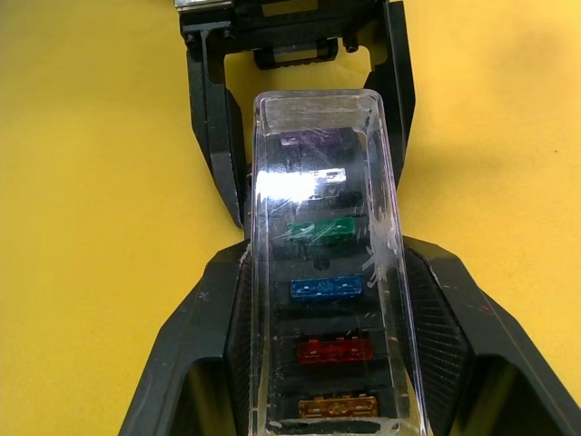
Distance (the small fuses @ (320, 229), the surface at (320, 128)) - 32 millimeters
proximity winner the surface at (355, 421) vs the surface at (32, 292) - The surface at (355, 421)
camera range to the small fuses @ (320, 229) - 95 millimeters
the surface at (403, 17) observed depth - 127 millimeters
true distance the surface at (202, 314) to the surface at (32, 292) - 93 millimeters
the surface at (198, 340) z-depth - 62 millimeters
depth gap the surface at (320, 128) vs the surface at (202, 314) - 40 millimeters
the surface at (470, 100) distance to camera - 158 millimeters
